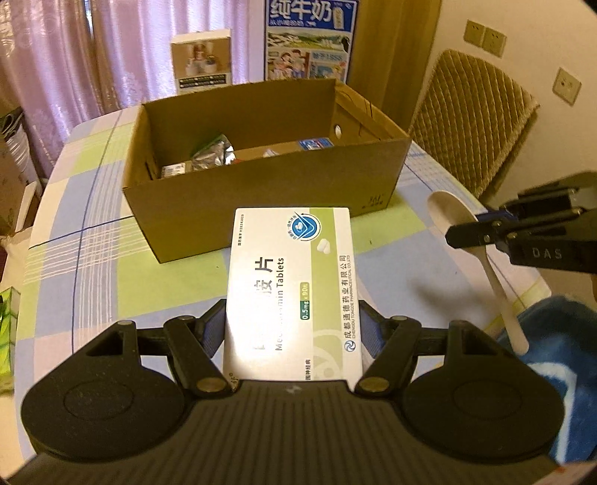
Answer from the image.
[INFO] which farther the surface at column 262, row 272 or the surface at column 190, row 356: The surface at column 262, row 272
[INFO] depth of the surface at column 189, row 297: 30cm
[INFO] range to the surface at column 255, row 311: 12cm
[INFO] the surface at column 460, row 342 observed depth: 7cm
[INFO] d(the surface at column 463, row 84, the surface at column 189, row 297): 106cm
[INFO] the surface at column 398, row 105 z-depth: 108cm
